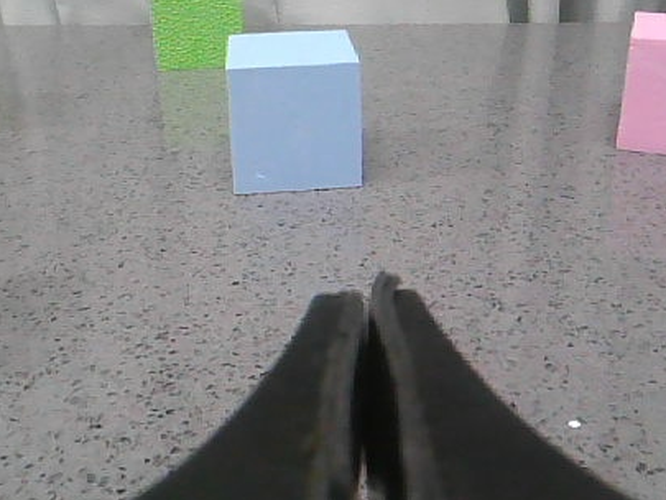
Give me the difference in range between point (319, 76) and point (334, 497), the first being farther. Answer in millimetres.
276 mm.
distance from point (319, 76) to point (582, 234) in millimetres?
131 mm.
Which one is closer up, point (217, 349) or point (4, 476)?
Point (4, 476).
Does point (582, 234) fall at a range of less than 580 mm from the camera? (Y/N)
Y.
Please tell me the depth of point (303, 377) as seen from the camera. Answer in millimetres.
93 mm.
